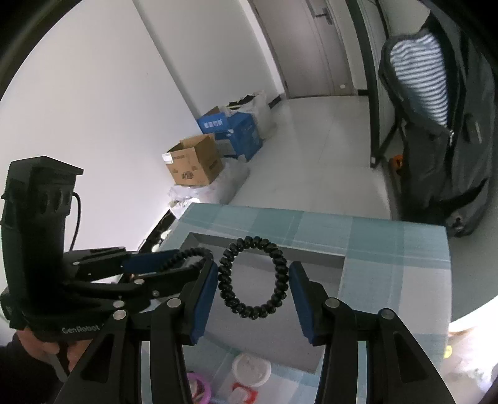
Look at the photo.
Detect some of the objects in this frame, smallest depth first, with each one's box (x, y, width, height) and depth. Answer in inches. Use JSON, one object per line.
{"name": "white round lid", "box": [232, 353, 39, 34], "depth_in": 5.8}
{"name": "gray shallow tray", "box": [180, 233, 165, 140], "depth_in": 6.3}
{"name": "brown cardboard box", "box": [162, 135, 61, 51], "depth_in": 34.1}
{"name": "white plastic bag", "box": [169, 156, 80, 62], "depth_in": 41.5}
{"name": "blue cardboard box", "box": [197, 107, 34, 27], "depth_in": 42.5}
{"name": "blue cardboard box", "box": [214, 113, 48, 48], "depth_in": 45.7}
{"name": "white plastic bag", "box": [237, 91, 37, 49], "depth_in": 48.4}

